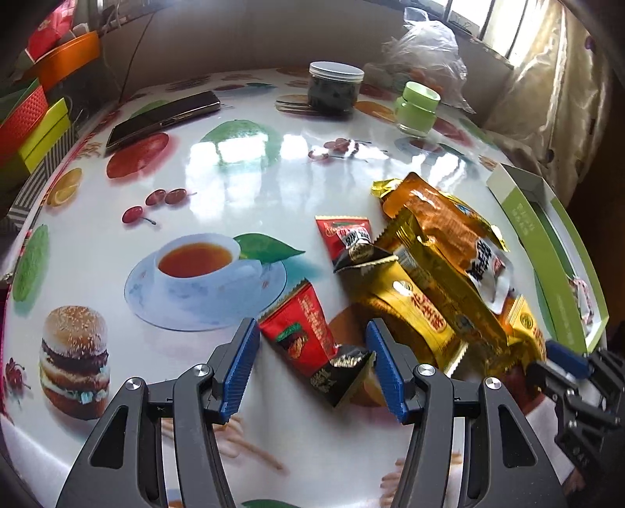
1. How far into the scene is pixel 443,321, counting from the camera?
Around 12 cm
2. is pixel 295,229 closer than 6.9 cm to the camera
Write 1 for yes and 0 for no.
0
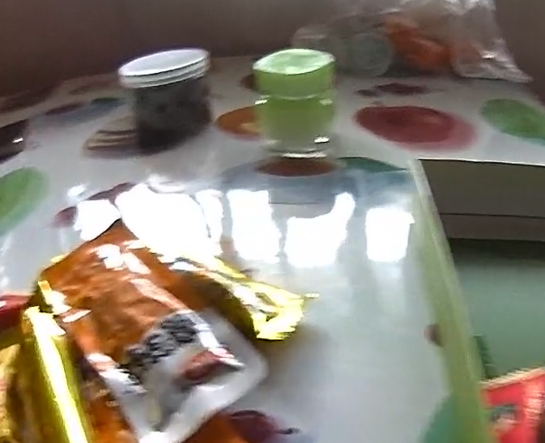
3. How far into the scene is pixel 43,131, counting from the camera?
Around 46 cm
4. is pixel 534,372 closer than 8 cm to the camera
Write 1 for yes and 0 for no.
0
